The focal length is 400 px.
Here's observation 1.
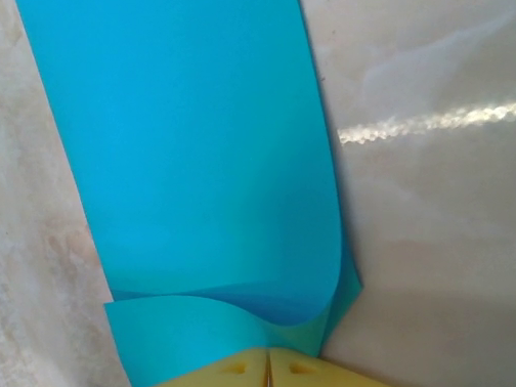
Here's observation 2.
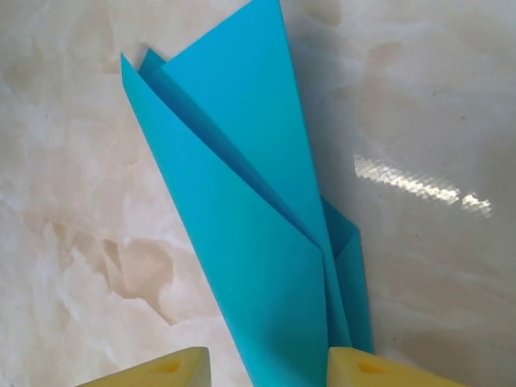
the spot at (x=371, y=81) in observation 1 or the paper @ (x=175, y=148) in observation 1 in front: The spot at (x=371, y=81) in observation 1
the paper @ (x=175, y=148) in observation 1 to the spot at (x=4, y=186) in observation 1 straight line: 4.9 in
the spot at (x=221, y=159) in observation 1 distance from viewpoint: 3.4 in
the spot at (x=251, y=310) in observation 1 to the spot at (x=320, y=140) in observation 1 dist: 1.7 in
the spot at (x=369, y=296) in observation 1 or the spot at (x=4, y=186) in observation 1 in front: The spot at (x=369, y=296) in observation 1
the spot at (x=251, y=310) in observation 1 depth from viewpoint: 3.6 in
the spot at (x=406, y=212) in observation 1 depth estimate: 2.5 in
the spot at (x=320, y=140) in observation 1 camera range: 2.8 in
